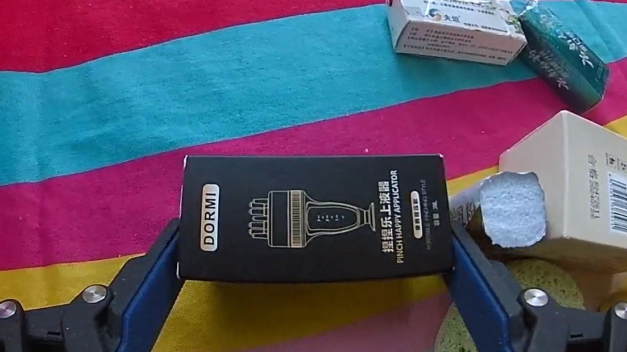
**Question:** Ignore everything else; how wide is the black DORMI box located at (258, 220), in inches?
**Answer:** The real width of the black DORMI box located at (258, 220) is roughly 1.4 in.

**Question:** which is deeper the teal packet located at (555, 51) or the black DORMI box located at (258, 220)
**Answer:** Between the teal packet located at (555, 51) and the black DORMI box located at (258, 220), the more distant from the lens is the teal packet.

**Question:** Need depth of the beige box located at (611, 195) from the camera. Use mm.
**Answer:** The range from the camera to the beige box located at (611, 195) is 95 mm.

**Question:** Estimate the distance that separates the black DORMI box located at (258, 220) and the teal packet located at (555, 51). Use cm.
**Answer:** The segment joining the black DORMI box located at (258, 220) and the teal packet located at (555, 51) has a length of 17.6 cm.

